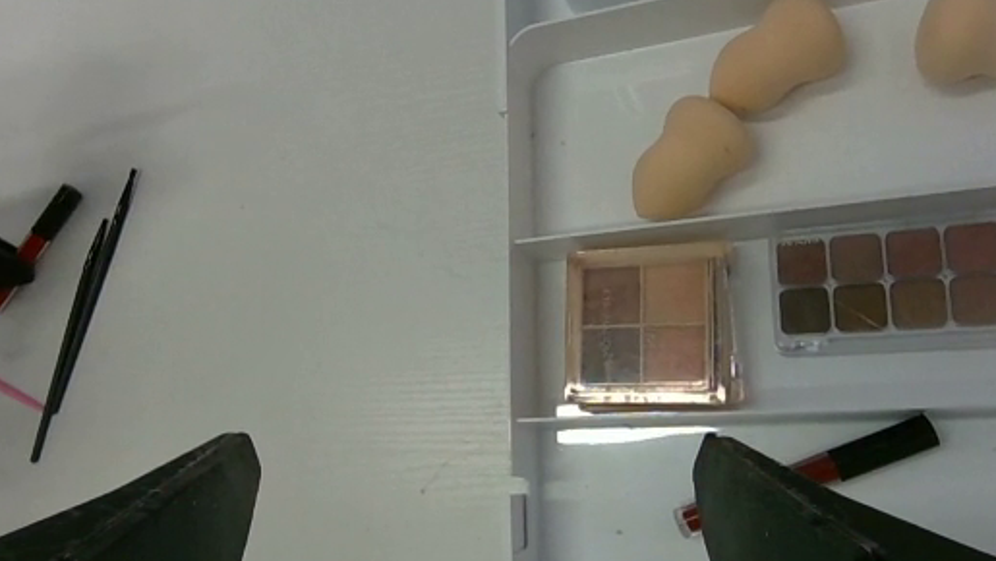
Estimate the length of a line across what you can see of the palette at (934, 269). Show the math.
Real size ≈ 4.9 cm
Edges: (933, 223), (938, 347)
Apparent size = √((938 - 933)² + (347 - 223)²) = 124 px
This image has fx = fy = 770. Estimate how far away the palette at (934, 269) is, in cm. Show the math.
Depth = focal length · real size / apparent size = 770 · 4.9 / 124 = 30.4 cm
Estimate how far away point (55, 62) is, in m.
0.535
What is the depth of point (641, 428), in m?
0.335
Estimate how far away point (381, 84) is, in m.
0.424
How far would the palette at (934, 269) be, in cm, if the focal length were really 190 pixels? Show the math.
Depth = focal length · real size / apparent size = 190 · 4.9 / 124 = 7.5 cm
